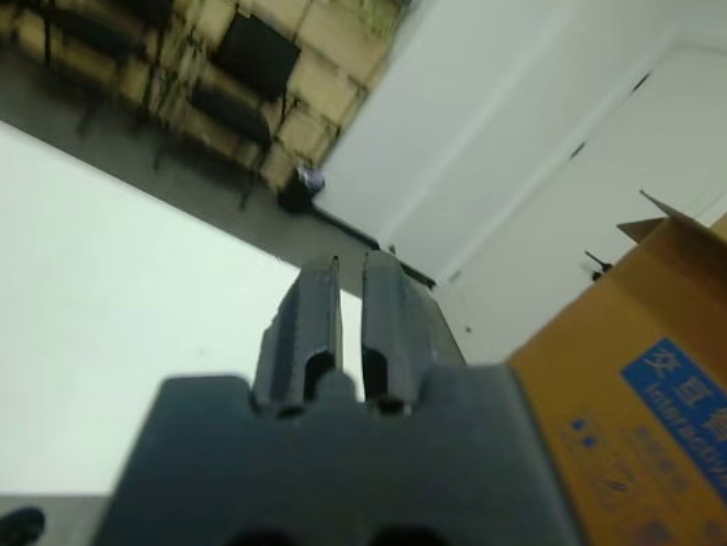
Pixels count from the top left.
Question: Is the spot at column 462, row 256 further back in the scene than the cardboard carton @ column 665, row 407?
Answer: yes

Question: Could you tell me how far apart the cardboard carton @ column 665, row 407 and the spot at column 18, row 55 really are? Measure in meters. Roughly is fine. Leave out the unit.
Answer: 3.5

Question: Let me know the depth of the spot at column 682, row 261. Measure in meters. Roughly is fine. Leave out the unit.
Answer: 1.7

